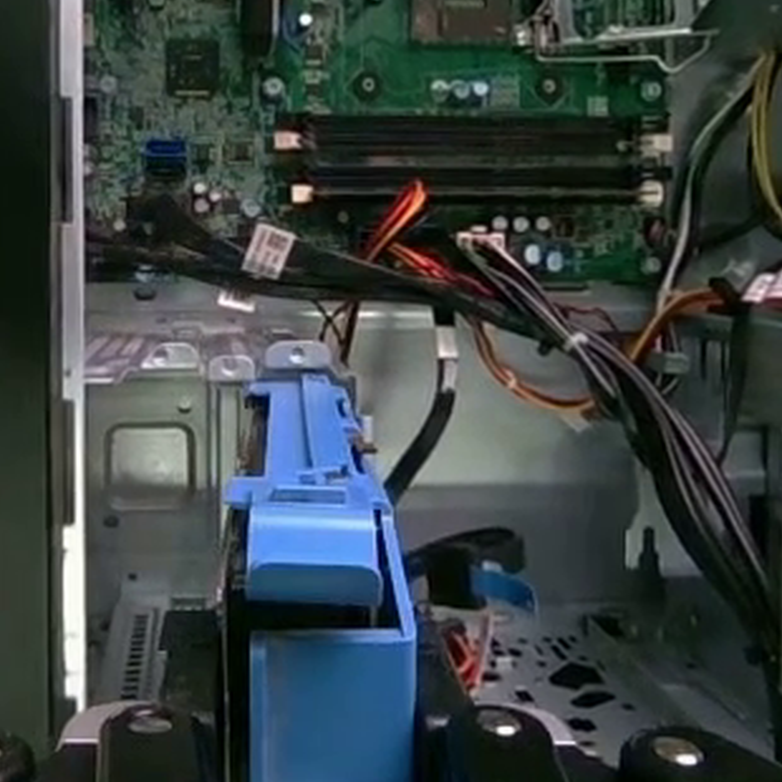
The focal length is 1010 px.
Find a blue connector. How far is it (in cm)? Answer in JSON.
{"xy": [329, 682], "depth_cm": 12.5}
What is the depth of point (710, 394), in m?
0.377
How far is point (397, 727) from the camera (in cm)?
12.4
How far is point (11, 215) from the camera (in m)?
0.244
